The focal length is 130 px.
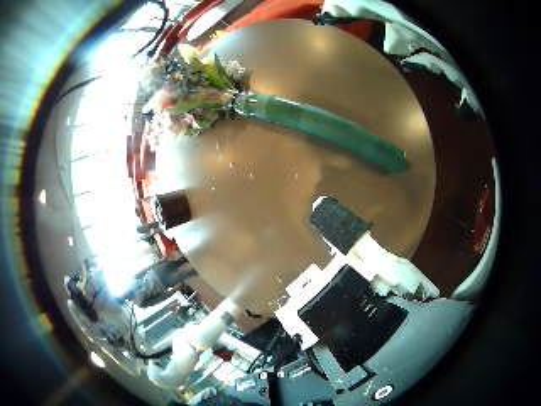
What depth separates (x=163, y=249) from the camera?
2406 millimetres

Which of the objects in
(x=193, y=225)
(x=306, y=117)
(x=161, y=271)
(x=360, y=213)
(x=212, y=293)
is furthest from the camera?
(x=212, y=293)

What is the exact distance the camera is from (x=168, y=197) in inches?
13.28

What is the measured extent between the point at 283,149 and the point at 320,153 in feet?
0.188

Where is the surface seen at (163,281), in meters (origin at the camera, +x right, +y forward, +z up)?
(-1.322, 1.156, -1.051)

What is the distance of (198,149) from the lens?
293 millimetres

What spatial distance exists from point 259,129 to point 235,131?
55 mm

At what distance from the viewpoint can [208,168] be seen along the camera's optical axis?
0.941 ft

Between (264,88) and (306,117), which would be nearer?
(306,117)

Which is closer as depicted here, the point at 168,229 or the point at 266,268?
the point at 266,268

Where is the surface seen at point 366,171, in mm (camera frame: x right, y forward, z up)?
(132, 139, 37)

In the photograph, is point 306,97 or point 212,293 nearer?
point 306,97

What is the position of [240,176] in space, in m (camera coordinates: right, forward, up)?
(-0.049, 0.244, 0.045)

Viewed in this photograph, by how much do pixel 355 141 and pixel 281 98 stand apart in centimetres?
10.4

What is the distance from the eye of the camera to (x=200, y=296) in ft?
10.579

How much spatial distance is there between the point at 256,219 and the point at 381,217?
0.213 m

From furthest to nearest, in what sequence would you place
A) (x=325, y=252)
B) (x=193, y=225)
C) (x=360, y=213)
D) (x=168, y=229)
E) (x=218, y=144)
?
(x=193, y=225)
(x=168, y=229)
(x=218, y=144)
(x=325, y=252)
(x=360, y=213)

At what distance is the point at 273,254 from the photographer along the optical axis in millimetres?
251

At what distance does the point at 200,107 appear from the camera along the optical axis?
0.173 metres

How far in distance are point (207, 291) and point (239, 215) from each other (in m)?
3.666

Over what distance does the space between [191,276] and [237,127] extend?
1.990m

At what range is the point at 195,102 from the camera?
6.22 inches

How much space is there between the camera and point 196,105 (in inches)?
6.52
